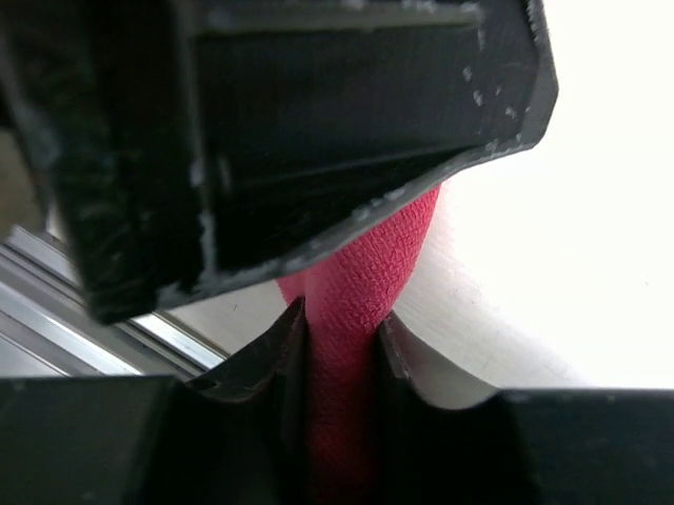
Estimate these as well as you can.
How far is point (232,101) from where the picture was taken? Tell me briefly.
It's 4.2 centimetres away.
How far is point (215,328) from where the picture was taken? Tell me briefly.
It's 16.0 centimetres away.
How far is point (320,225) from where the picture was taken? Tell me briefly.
It's 4.8 centimetres away.
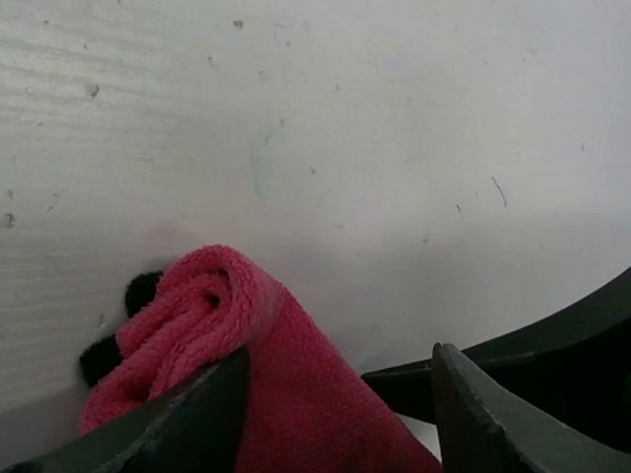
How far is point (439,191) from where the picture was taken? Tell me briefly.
It's 25.1 centimetres away.
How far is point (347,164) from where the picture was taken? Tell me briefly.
It's 20.6 centimetres away.
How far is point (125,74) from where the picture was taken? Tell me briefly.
It's 14.5 centimetres away.
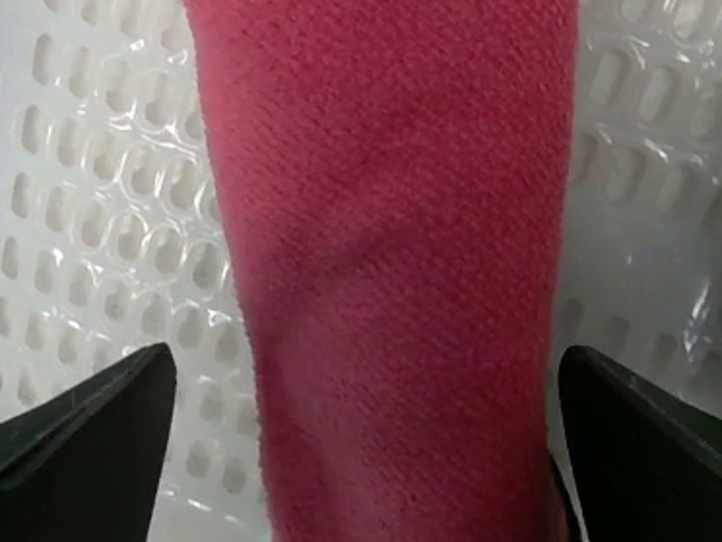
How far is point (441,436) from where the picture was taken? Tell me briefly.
It's 11.1 centimetres away.
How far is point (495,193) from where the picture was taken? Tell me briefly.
It's 10.2 centimetres away.
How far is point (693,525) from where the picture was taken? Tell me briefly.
It's 8.6 centimetres away.
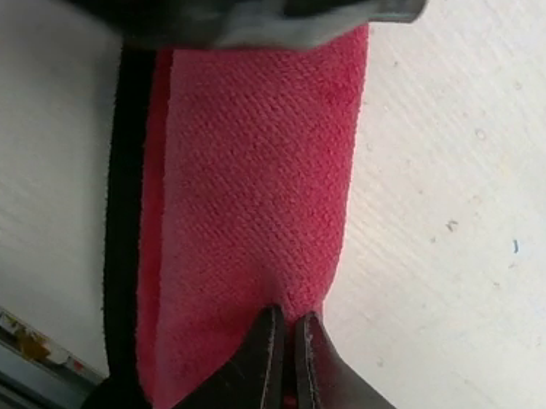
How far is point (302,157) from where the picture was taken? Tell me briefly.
It's 13.6 centimetres away.
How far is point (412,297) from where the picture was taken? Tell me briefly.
It's 20.7 centimetres away.
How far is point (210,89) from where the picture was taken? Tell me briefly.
It's 13.6 centimetres away.
